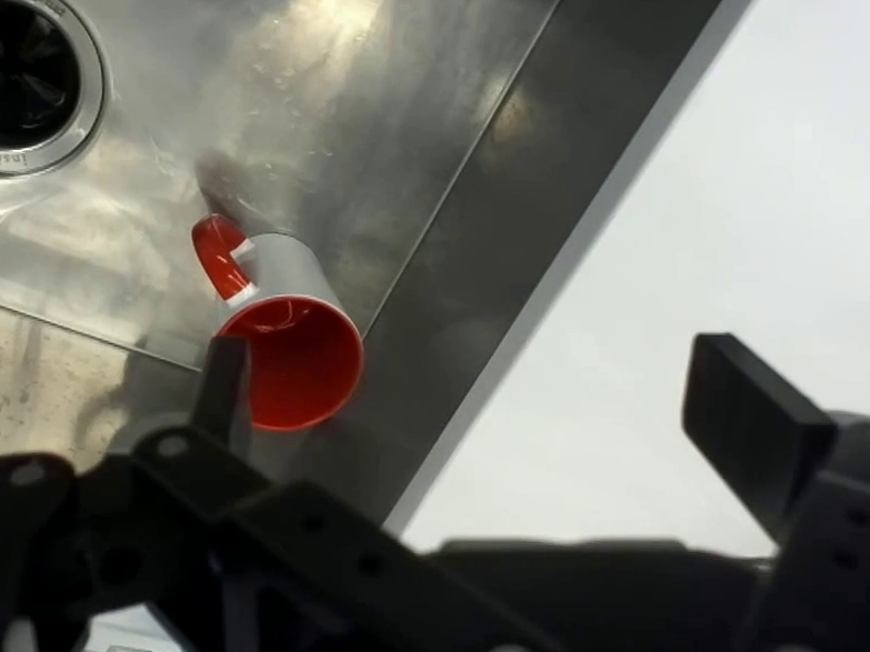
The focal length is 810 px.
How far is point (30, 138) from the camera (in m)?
0.501
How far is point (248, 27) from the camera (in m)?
0.480
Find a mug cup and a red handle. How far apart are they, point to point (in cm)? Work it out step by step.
Mug cup: pixel (317, 371), depth ~ 48.6 cm
Red handle: pixel (218, 238), depth ~ 45.3 cm
Difference in the image plane ~ 9.6 cm
Depth difference = 48.6 - 45.3 = 3.3 cm
Distance = sqrt(difference in the image plane**2 + depth difference**2) = sqrt(9.6**2 + 3.3**2) = 10.2 cm
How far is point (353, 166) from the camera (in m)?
0.526
